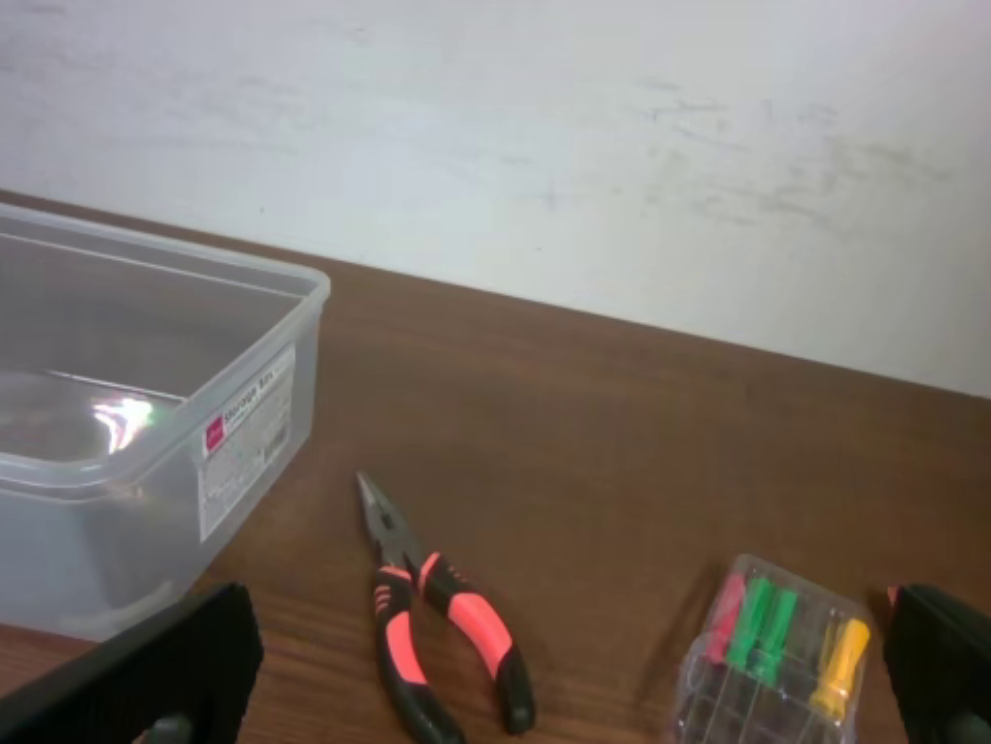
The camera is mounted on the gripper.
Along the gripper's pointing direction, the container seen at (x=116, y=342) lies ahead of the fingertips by 0.290 m.
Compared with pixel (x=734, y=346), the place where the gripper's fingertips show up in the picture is lower.
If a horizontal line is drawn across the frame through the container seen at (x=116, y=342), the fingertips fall below it.
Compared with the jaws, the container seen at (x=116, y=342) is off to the left.
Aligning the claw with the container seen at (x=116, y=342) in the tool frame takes 0.269 m to the left and 0.077 m down.
